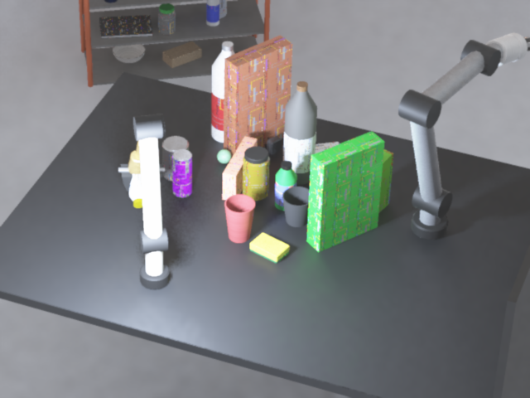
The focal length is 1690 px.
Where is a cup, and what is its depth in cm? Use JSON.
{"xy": [296, 206], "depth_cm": 453.4}
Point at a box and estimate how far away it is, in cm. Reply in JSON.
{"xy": [236, 169], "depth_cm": 464.0}
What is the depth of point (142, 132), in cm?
414.5
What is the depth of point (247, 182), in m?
4.643
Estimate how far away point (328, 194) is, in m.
4.406
